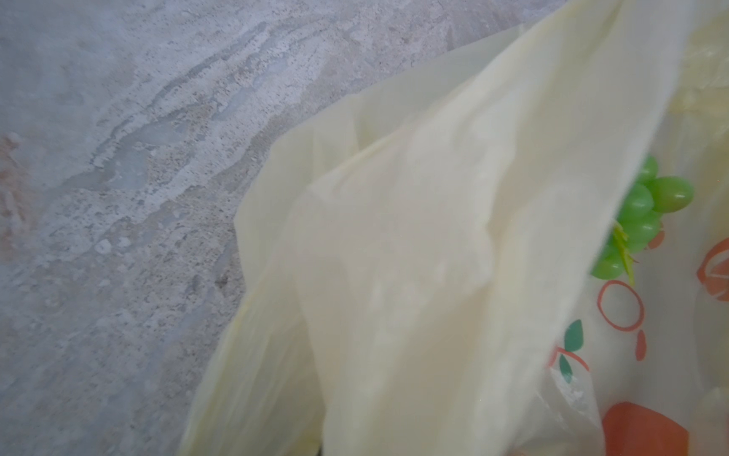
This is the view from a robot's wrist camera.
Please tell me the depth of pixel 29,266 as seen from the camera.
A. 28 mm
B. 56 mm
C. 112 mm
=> C.
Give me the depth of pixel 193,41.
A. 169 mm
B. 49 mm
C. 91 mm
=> A.
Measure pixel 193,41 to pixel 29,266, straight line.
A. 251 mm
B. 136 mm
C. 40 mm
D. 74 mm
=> B.
